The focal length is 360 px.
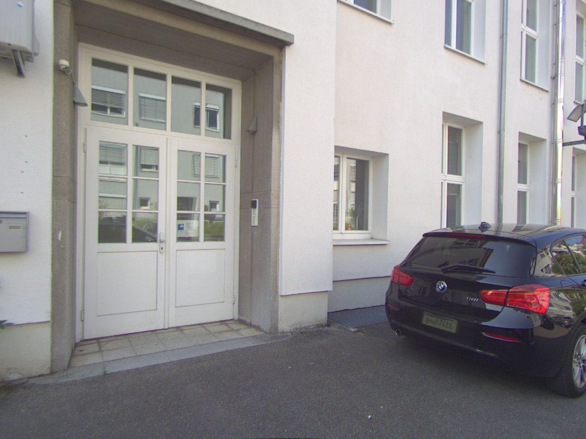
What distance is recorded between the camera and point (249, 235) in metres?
4.71

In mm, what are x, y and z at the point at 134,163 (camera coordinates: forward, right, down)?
(7931, -3504, -1186)

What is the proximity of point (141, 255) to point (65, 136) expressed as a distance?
4.89 ft

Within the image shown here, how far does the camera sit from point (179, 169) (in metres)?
8.50

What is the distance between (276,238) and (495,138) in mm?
6186

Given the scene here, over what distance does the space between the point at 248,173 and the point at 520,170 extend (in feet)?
27.1

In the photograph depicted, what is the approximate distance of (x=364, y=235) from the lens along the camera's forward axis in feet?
21.4

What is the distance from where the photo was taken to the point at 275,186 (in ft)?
14.7

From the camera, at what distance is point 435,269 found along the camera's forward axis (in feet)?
11.6

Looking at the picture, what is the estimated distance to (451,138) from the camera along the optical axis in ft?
27.9

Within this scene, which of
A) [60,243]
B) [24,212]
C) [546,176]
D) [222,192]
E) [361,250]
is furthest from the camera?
[546,176]

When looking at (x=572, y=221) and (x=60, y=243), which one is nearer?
(x=60, y=243)

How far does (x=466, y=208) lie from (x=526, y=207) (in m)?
2.76

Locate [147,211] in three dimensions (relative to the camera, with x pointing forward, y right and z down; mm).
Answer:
(4394, -1795, -96)

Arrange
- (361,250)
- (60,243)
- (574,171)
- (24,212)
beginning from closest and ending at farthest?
(24,212) → (60,243) → (361,250) → (574,171)

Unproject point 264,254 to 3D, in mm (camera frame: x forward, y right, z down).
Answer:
(4435, -345, 413)

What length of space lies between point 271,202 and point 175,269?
1468mm

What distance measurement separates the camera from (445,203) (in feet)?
29.4

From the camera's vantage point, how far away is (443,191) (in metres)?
7.73

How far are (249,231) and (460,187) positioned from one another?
17.9 ft

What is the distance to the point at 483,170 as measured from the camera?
7.82 m

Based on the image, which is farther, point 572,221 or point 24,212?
point 572,221

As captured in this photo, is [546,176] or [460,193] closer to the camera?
[460,193]
